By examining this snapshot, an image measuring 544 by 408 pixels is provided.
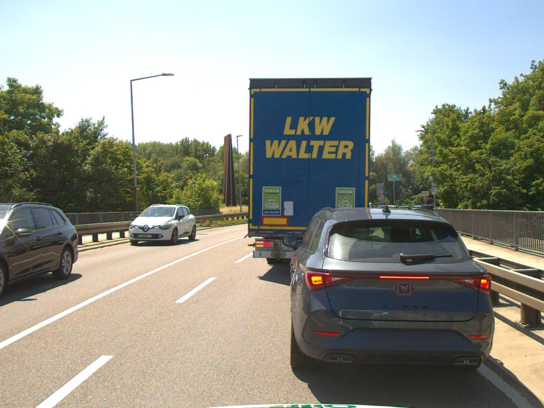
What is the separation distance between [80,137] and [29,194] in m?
4.41

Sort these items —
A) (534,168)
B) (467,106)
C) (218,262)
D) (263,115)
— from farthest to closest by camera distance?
1. (467,106)
2. (534,168)
3. (218,262)
4. (263,115)

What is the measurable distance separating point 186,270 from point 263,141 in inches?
135

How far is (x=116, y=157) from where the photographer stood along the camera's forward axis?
3438 cm

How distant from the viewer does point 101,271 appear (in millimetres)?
12510

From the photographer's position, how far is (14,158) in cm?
3031

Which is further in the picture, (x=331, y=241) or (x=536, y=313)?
(x=536, y=313)

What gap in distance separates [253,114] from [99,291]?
4.64 m

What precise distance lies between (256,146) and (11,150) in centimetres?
2644

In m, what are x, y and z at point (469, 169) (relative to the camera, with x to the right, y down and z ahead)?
(17.62, -2.92, 48.55)

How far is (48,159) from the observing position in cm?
3009

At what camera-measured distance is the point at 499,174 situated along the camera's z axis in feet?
138

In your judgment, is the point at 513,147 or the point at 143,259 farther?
the point at 513,147

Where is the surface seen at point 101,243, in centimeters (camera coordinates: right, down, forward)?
(-620, 138, 2010)

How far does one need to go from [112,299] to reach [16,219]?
2.71m

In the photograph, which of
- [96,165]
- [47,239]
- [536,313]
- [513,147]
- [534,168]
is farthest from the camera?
[513,147]

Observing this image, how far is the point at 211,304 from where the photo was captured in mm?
8349

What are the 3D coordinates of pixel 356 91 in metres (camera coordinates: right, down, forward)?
(1.76, -2.22, 11.34)

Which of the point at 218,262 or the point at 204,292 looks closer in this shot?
the point at 204,292

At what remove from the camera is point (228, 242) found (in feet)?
71.9

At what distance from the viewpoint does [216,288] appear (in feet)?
32.5

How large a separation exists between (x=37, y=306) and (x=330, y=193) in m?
5.92

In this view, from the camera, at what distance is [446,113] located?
66269mm
